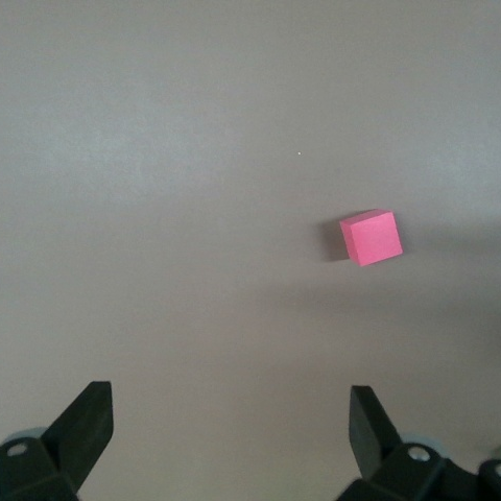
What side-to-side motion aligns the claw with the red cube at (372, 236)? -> right by 0.163 meters
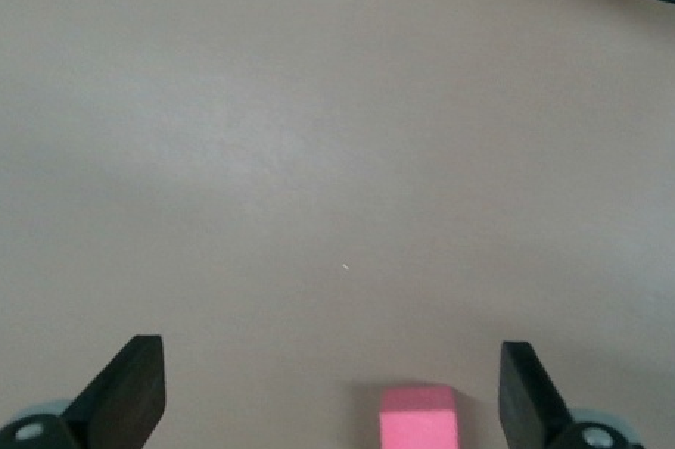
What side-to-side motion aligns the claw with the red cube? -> right by 0.051 meters
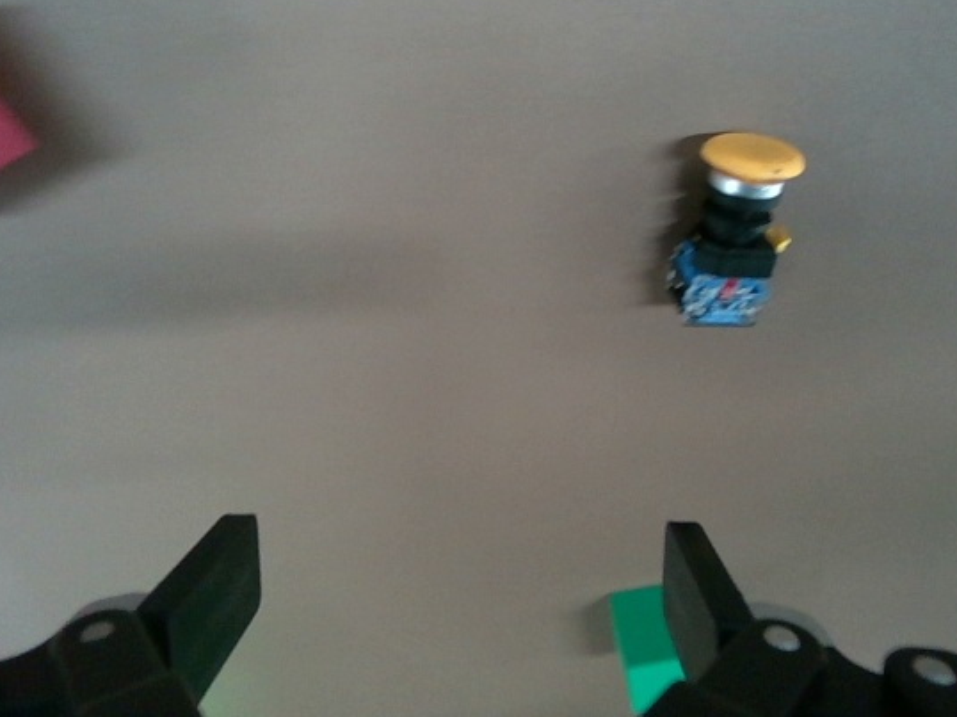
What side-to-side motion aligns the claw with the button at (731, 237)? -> right by 0.102 meters
